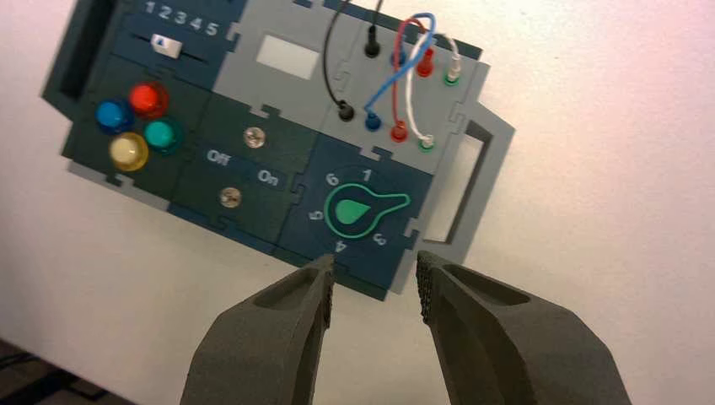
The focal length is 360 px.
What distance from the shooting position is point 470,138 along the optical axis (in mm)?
363

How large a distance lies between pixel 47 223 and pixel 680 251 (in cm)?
67.4

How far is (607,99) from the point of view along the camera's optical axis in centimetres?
36.7

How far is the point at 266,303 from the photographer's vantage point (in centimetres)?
9.1

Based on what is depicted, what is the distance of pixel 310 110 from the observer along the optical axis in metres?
0.30

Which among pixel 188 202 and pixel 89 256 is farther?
pixel 89 256

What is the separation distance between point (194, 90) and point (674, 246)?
18.92 inches

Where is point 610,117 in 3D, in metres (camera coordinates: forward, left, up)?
(0.366, -0.263, 0.085)

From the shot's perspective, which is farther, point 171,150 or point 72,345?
point 72,345

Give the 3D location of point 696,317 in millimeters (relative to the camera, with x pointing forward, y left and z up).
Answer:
(351, -335, -115)

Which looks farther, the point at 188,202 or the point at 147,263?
the point at 147,263

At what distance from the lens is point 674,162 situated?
0.36 metres

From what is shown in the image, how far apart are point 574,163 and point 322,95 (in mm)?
267

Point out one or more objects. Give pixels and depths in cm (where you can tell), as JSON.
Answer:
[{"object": "white wire", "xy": [409, 93]}, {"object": "green knob", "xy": [357, 210], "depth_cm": 27.4}]

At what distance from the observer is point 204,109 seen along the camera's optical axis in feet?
1.00

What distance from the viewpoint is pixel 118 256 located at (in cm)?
39.5

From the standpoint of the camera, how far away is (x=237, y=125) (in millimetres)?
304

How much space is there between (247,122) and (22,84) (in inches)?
12.21
